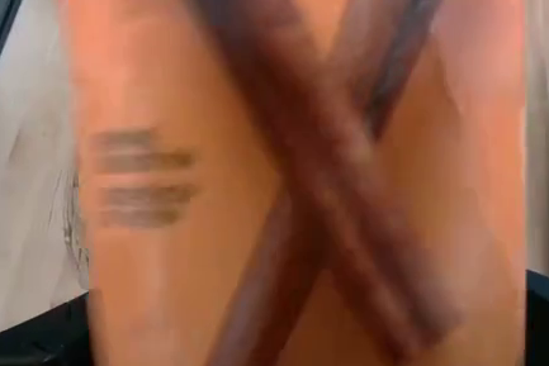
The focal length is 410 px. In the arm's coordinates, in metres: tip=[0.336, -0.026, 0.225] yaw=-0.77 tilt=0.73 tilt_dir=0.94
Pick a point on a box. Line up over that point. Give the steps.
Box: at (304, 193)
Spot straight below the gripper: (330, 265)
Offset right in the image: about -0.002 m
Offset up in the image: about 0.001 m
Image right, in the arm's axes = (cos(yaw), sin(yaw)) = (cos(-0.77), sin(-0.77)) = (0.718, -0.696)
Image up, in the arm's axes = (-sin(yaw), cos(yaw)) = (0.696, 0.718)
Move = offset right * image right + offset up * image up = -0.002 * (0.718, -0.696) + 0.001 * (0.696, 0.718) = (-0.001, 0.002) m
Target = tip + move = (0.336, -0.026) + (-0.001, 0.002) = (0.335, -0.024) m
Length of the move = sqrt((-0.001)^2 + 0.002^2) = 0.002 m
Lined up before moving (within 0.02 m)? 0.002 < 0.02, so yes
